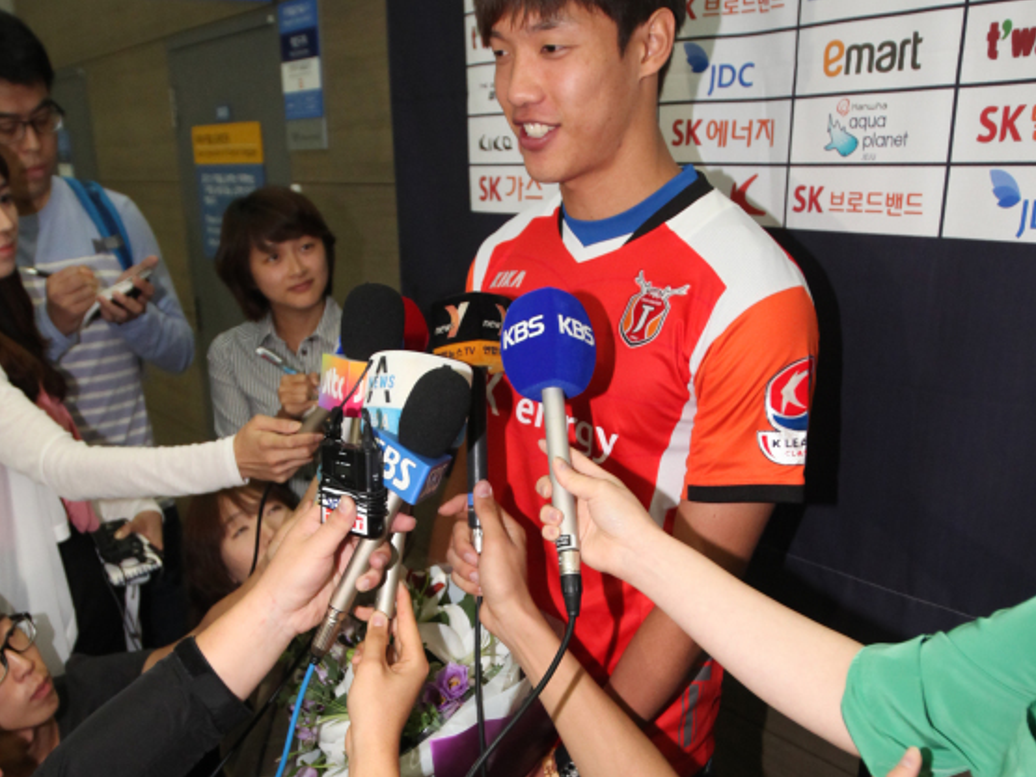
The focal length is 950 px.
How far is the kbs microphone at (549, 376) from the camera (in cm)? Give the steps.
Opposite edges: (568, 292), (568, 616)
Actual span parallel to the image plane ≈ 32.7 cm
Span in the image = 616 - 292 = 324 px
Distance from the camera = focal length · actual span / span in the image = 950 · 32.7 / 324 = 95.9 cm
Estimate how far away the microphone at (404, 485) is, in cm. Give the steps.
Opposite edges: (437, 361), (324, 655)
Actual span parallel to the image plane ≈ 30.3 cm
Span in the image = √((437 - 324)² + (655 - 361)²) = 315 px
Distance from the camera = focal length · actual span / span in the image = 950 · 30.3 / 315 = 91.4 cm
